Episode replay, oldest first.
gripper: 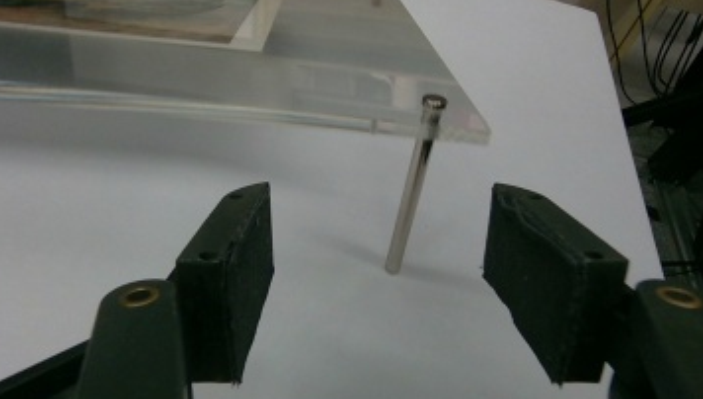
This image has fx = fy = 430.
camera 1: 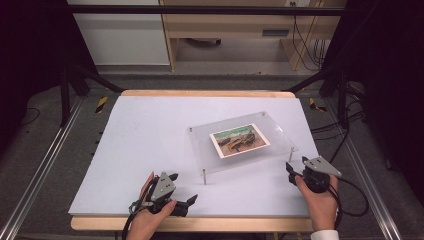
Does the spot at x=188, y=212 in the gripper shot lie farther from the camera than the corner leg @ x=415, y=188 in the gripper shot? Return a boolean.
true
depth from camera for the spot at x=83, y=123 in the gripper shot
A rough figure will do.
20 centimetres
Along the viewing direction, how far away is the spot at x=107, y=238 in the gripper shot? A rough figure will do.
16 centimetres
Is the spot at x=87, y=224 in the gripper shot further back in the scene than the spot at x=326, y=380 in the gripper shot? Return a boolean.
true
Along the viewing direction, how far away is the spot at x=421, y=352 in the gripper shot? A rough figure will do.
15 centimetres
